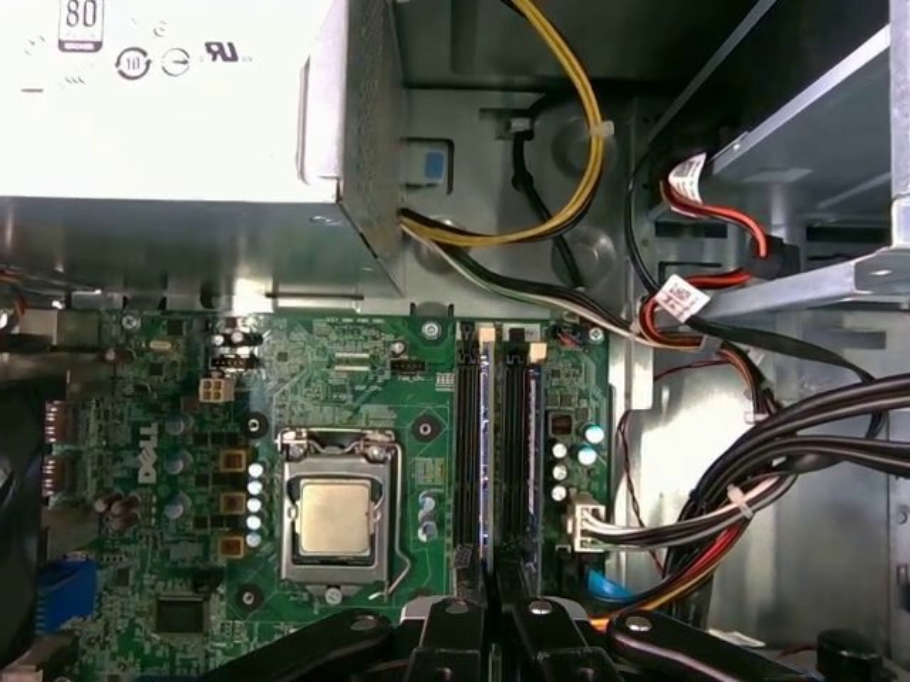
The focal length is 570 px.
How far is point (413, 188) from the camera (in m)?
0.263
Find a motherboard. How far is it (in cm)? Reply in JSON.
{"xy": [276, 472], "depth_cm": 24.5}
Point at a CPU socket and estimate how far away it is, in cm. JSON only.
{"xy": [339, 469], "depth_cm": 24.1}
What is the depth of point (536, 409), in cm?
22.9
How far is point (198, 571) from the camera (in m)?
0.243
